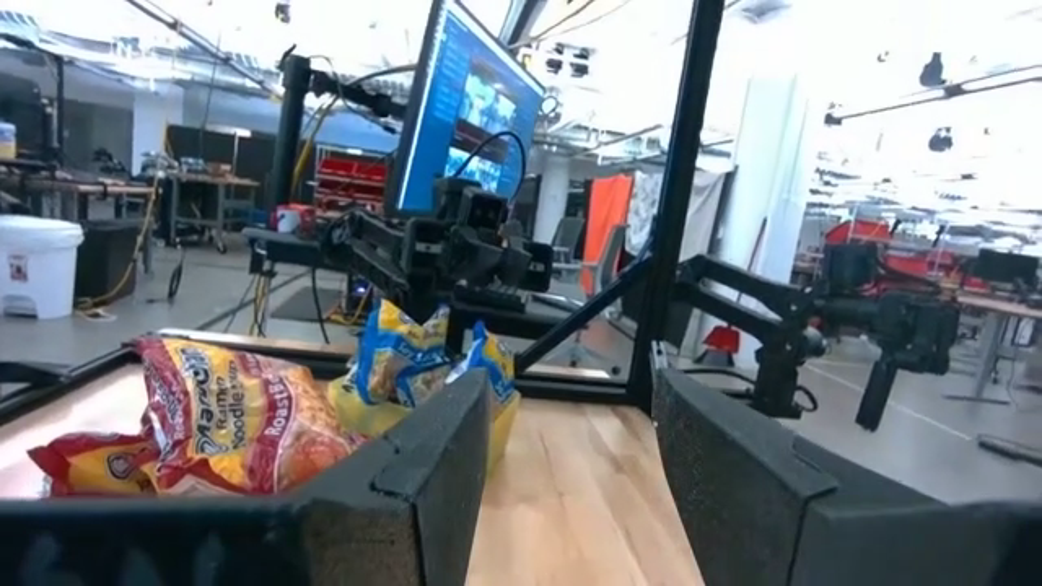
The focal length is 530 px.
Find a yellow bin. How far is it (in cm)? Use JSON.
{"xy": [367, 420], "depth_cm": 53.6}
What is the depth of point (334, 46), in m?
4.98
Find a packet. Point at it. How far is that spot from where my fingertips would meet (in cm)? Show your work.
Where the fingertips would meet: at (574, 390), depth: about 11.0 cm
Packet: at (402, 365), depth: about 53.8 cm
Ahead = object depth - fingertip depth = 53.8 - 11.0 = 42.8 cm
Right of the fingertips: about -13.5 cm
Down from the fingertips: about 5.0 cm
Total distance = sqrt(ahead^2 + right^2 + down^2) = sqrt(42.8^2 + (-13.5)^2 + 5.0^2) = 45.2 cm
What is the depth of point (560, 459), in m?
0.59
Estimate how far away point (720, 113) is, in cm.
455.1
